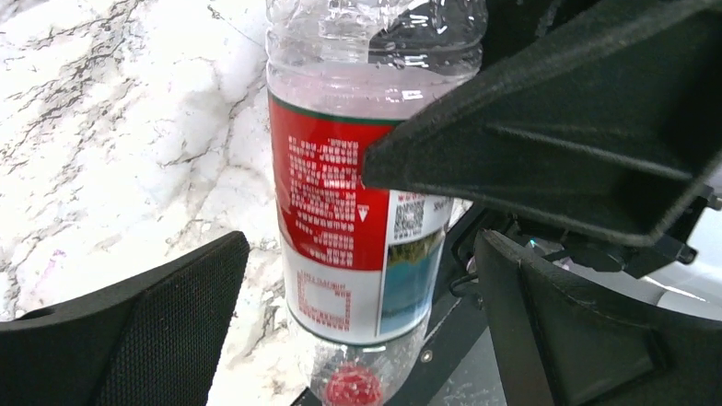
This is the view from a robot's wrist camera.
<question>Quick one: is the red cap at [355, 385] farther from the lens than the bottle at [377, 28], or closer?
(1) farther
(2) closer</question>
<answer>1</answer>
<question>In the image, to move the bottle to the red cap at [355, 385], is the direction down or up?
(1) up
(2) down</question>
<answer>2</answer>
